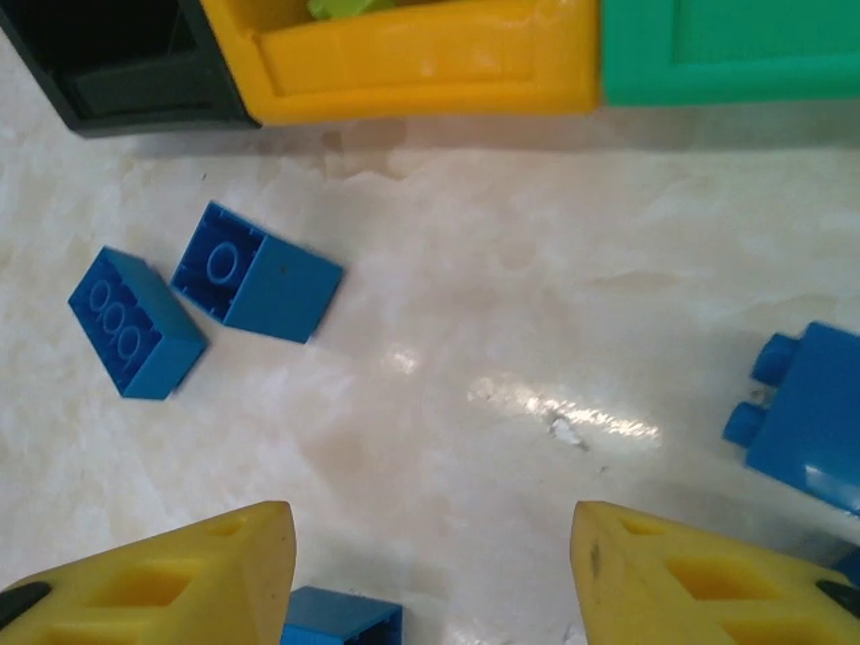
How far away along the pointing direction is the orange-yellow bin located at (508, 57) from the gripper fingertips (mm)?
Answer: I'd say 84 millimetres.
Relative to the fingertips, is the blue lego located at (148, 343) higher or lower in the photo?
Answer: In the photo, the blue lego located at (148, 343) appears higher than the fingertips.
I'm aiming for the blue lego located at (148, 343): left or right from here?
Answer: Looks like left.
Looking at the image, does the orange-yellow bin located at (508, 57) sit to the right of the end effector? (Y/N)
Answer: Y
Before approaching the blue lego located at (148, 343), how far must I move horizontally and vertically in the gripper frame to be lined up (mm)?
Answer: Go 112 millimetres to the left and 24 millimetres down.
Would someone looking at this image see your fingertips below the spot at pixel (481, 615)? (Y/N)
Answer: N.
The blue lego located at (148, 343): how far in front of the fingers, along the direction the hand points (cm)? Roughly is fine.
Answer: That'd be 12 centimetres.
